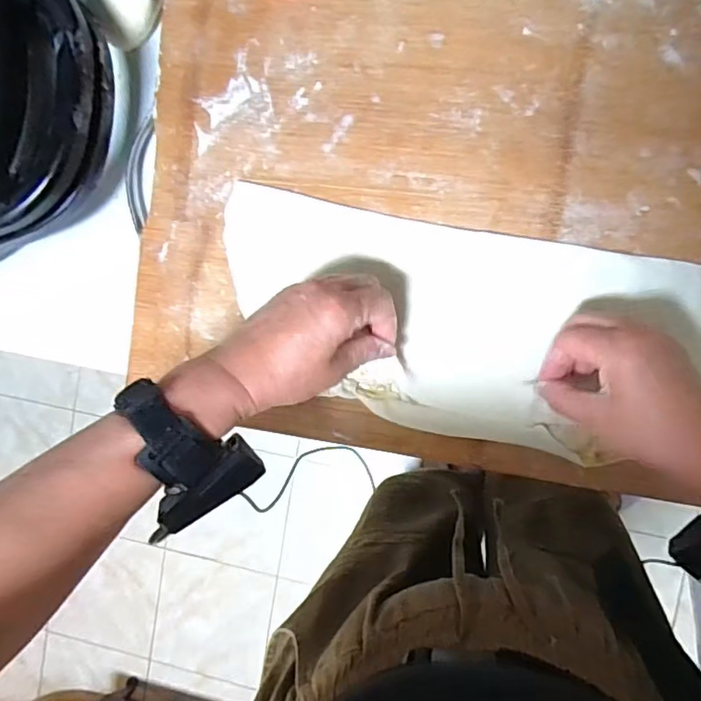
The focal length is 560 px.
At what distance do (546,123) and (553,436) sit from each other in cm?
23.5

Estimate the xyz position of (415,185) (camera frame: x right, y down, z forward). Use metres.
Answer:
(0.052, -0.128, 0.441)

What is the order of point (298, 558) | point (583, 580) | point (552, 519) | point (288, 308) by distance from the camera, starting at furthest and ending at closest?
1. point (298, 558)
2. point (552, 519)
3. point (583, 580)
4. point (288, 308)

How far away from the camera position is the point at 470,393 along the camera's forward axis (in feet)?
1.432

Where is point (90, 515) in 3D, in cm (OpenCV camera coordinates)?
(-13.5, 8.6, 29.9)

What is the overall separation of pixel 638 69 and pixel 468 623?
40.3cm

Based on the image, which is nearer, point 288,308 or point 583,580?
point 288,308

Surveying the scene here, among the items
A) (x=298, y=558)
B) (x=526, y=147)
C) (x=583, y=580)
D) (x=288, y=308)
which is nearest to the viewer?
(x=288, y=308)

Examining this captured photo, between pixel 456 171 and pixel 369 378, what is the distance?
17.5 centimetres

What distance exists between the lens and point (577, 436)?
420mm

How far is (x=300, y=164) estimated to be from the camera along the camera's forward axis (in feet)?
1.511

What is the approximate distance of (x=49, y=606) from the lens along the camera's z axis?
29.9 cm

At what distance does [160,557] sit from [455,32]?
54.58 inches

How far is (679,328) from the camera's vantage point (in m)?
0.400

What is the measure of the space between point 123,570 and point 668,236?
151.0cm

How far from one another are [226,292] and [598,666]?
0.378m

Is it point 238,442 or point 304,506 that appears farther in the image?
point 304,506

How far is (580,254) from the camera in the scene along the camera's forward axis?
41.5cm

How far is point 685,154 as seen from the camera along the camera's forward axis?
40.0 cm

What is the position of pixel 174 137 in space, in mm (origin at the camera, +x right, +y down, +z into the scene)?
(-147, -178, 482)

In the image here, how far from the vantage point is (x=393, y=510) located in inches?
28.22

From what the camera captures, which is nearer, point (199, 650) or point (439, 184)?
point (439, 184)

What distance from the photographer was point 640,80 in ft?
1.322
